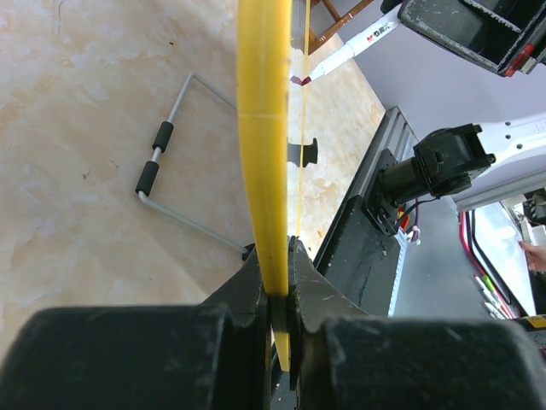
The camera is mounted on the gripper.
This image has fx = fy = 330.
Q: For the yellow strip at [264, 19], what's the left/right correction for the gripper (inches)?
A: left by 0.1
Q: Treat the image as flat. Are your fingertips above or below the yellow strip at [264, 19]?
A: below
